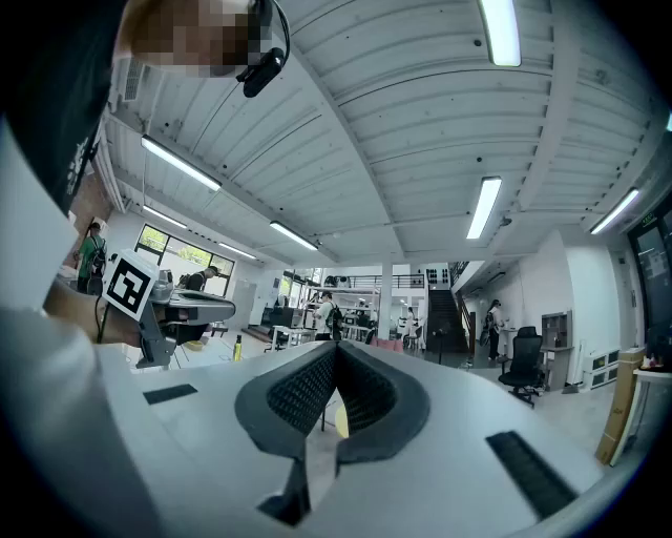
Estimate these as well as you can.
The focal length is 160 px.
### depth from camera for point (233, 174)
Answer in metres. Round it. Reply in plain English.
2.0 m, roughly.

### Point (288, 247) is how far from the camera, in metres? Round it. Reply in plain English.
Its depth is about 4.6 m.

### please estimate depth for point (271, 255)
Answer in metres. Round it. Reply in plain English.
Roughly 4.9 m.

### Judging by depth only, is point (458, 246) nearer to the viewer than point (339, 116)? (yes/no)
no

### Depth to point (306, 328), please. Answer in metres. Round it. Reply in plain English.
3.7 m, roughly.

### How much distance separates the camera from point (242, 211), in metres? Round it. Reply in plain English.
3.0 m, roughly.

